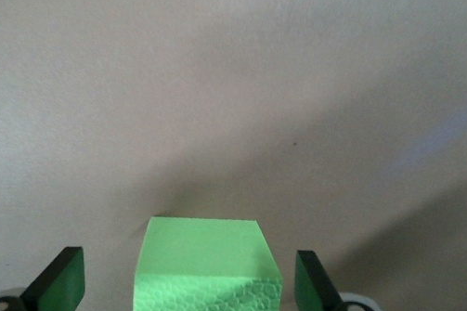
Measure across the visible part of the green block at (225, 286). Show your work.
Actual size ≈ 5.8 cm
Opposite edges: (135, 283), (281, 289)
Size in pixels = √((281 − 135)² + (289 − 283)²) = 146 px
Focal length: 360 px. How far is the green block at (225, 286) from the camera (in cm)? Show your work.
Distance from the camera = focal length × actual size ÷ size in pixels = 360 × 5.8 ÷ 146 = 14.3 cm
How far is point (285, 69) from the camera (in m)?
0.19
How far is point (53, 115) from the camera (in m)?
0.19
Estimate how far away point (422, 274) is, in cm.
21.6
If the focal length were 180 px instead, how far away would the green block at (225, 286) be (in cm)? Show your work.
Distance from the camera = focal length × actual size ÷ size in pixels = 180 × 5.8 ÷ 146 = 7.2 cm
